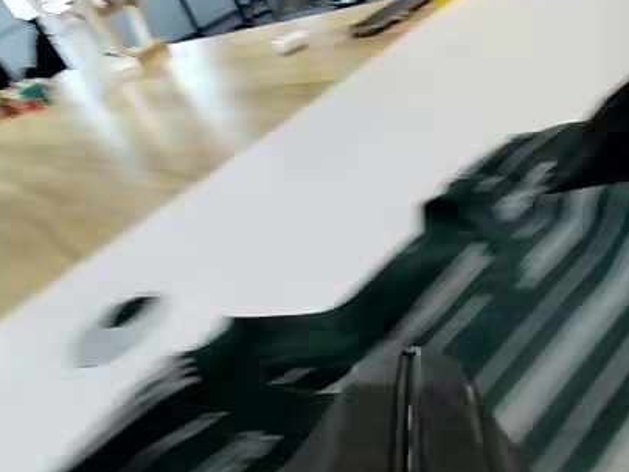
**Question:** Along the viewing direction, how far away is the spot at x=194, y=429 (mm)? No need to be exact.
**Answer:** ~218 millimeters

**Question:** Tell me how far into the scene the spot at x=525, y=171 sits, measured from the camera. Measure in mm. No need to be exact.
**Answer:** ~277 millimeters

**Question:** For this image, determine the depth of the spot at x=207, y=435. Measure in mm. No need to be exact.
**Answer:** ~212 millimeters

**Question:** How far does the spot at x=207, y=435 sit from the spot at x=76, y=278 (mm)? No need to be exact.
**Answer:** ~242 millimeters

**Question:** what is distance of the spot at x=530, y=309 to the camera
Measure in mm. No need to be exact.
**Answer:** ~195 millimeters

